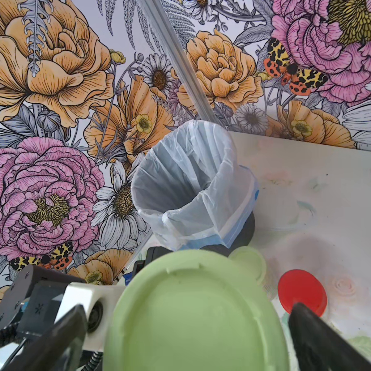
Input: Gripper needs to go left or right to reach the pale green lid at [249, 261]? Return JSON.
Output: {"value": "right"}
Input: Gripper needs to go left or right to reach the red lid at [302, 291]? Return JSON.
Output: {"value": "right"}
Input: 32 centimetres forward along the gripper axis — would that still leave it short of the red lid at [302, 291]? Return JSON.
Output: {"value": false}
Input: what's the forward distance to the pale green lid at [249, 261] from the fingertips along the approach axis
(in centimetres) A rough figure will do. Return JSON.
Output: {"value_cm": 24}
